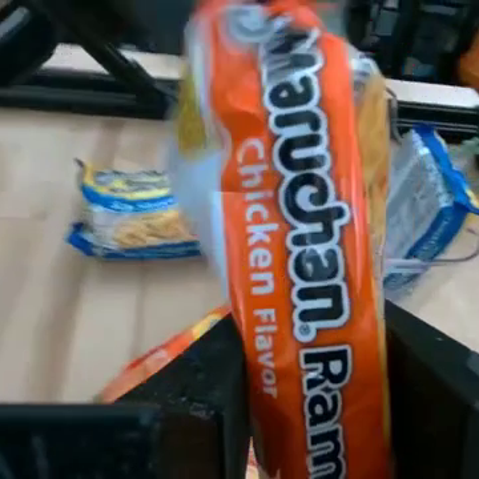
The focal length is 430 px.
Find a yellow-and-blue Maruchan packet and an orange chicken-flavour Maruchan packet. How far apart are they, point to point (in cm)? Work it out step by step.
Yellow-and-blue Maruchan packet: at (433, 201), depth ≈ 29.5 cm
Orange chicken-flavour Maruchan packet: at (280, 155), depth ≈ 7.4 cm
Difference across the image ≈ 11.3 cm
Depth difference = 29.5 − 7.4 = 22.1 cm
Distance = √(difference across the image² + depth difference²) = √(11.3² + 22.1²) = 24.8 cm
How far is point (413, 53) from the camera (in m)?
2.715
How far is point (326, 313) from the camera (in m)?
0.074
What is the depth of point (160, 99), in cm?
51.0
